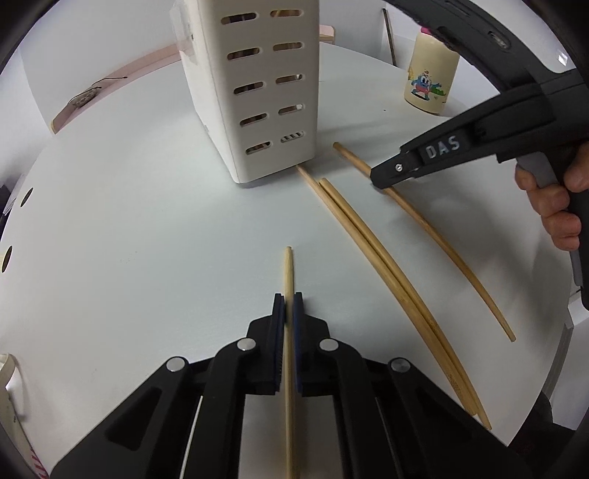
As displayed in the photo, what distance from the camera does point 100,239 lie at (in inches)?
6.61

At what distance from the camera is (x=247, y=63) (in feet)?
0.330

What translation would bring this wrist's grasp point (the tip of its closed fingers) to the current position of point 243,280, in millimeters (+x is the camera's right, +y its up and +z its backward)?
(-31, 12, -14)

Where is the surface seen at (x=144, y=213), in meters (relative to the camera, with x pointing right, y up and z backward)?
(-0.138, 0.030, -0.179)

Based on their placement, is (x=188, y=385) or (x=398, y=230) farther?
(x=398, y=230)

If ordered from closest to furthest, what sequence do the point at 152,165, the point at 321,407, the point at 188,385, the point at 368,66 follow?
1. the point at 188,385
2. the point at 321,407
3. the point at 152,165
4. the point at 368,66

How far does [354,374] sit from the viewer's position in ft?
0.211

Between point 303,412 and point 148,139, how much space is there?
1.157 ft

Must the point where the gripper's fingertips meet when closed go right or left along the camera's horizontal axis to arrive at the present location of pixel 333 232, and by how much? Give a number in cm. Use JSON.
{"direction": "right", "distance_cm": 3.1}

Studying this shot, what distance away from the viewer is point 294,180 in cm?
18.9

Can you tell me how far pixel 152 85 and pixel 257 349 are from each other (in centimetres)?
69.9

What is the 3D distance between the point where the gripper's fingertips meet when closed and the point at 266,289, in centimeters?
1.9

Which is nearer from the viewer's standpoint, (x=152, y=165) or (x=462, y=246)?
(x=462, y=246)

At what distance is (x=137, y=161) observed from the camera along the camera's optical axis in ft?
0.733

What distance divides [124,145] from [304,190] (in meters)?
0.295

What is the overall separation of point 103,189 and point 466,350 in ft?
1.294

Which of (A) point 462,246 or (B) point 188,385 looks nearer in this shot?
(B) point 188,385

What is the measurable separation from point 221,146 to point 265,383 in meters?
0.171

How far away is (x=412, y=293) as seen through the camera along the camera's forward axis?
128 millimetres

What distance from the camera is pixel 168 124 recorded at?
26.6cm

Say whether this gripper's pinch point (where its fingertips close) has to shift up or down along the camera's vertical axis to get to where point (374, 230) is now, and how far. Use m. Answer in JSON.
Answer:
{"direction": "up", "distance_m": 0.045}

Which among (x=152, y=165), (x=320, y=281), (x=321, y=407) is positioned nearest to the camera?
(x=321, y=407)

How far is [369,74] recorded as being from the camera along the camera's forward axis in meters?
0.321

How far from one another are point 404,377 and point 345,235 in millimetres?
111

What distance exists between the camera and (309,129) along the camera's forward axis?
0.164 meters

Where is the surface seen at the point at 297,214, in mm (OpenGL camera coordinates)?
(5, 23, -170)

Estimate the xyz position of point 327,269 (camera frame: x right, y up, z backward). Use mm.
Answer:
(23, -16, -146)
